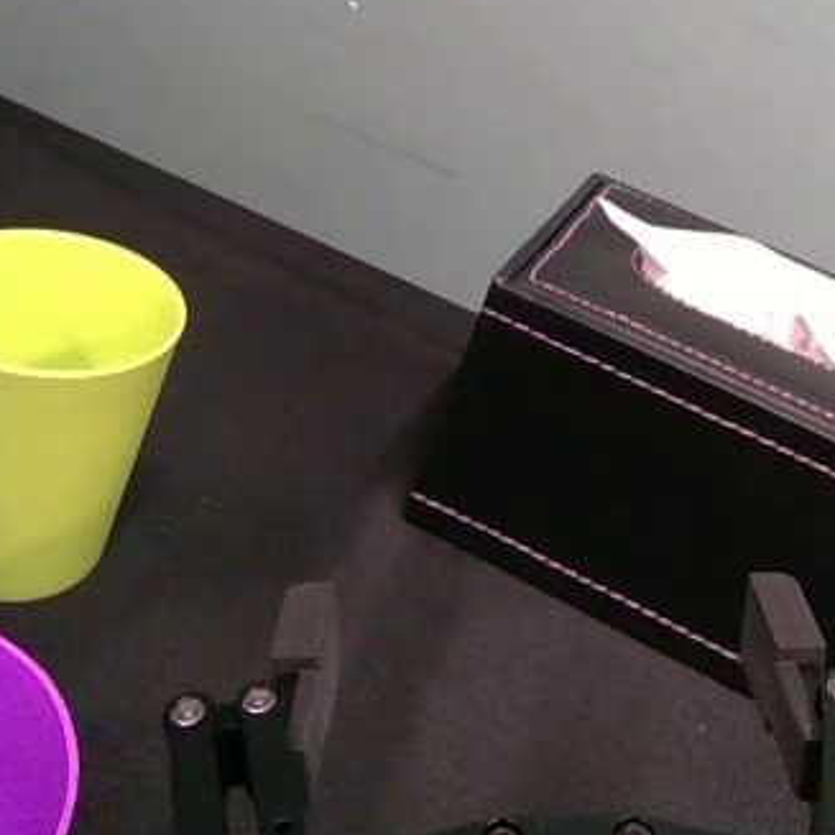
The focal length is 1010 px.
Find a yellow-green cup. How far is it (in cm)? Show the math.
Pixel: (44, 333)
Edge pixels: (34, 230), (75, 583)
Span in the image = √((75 - 34)² + (583 - 230)²) = 355 px
Actual span ≈ 9.4 cm
Depth = focal length × actual span / span in the image = 1010 × 9.4 / 355 = 26.7 cm
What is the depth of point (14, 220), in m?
0.42
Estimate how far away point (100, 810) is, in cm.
22.3
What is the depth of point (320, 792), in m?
0.24
